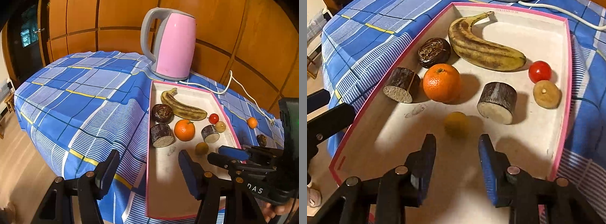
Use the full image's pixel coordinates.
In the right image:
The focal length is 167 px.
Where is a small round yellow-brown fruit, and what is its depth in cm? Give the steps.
Pixel: (456, 123)
Endpoints: (456, 111), (457, 138)
Size in pixels = √((457 − 456)² + (138 − 111)²) = 27 px
Real size ≈ 2.4 cm
Depth = focal length × real size / size in pixels = 167 × 2.4 / 27 = 14.8 cm
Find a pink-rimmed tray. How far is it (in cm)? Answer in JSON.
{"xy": [460, 171], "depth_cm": 13.3}
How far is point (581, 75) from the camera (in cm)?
14.4
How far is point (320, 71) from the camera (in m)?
1.362
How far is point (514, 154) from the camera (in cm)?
13.2
